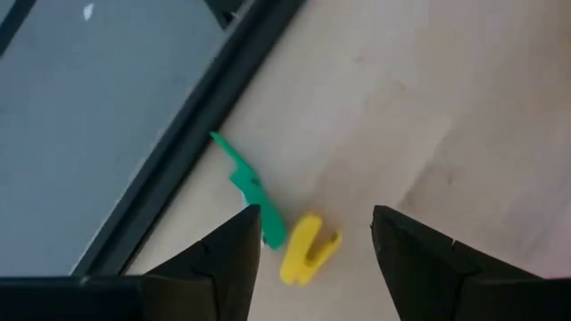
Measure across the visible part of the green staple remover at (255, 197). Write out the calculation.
True size ~ 6.8 cm
Edge pixels: (222, 137), (281, 245)
Size in the image = sqrt((281 - 222)**2 + (245 - 137)**2) = 123 px
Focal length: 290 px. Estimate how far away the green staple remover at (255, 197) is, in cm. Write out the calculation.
Depth = focal length * true size / size in the image = 290 * 6.8 / 123 = 16.0 cm
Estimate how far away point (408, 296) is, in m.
0.080
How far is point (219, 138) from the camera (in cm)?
16.3
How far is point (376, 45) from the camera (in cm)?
16.3
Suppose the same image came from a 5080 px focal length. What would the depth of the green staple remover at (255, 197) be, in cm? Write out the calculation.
Depth = focal length * true size / size in the image = 5080 * 6.8 / 123 = 280.8 cm
